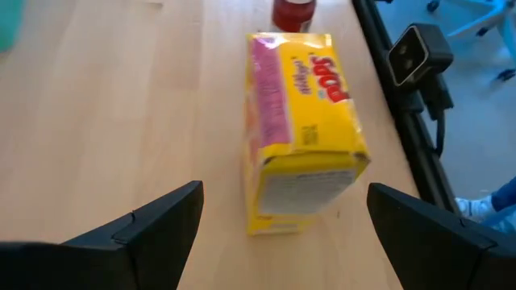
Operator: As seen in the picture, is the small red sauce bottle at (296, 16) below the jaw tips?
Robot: No
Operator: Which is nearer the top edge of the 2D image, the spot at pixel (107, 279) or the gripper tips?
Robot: The gripper tips
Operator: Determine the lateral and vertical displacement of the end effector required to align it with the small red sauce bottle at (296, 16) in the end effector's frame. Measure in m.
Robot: right: 0.017 and up: 0.082
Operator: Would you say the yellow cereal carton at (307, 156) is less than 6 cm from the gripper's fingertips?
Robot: Yes
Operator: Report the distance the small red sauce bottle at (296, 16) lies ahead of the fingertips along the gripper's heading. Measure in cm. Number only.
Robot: 12.9
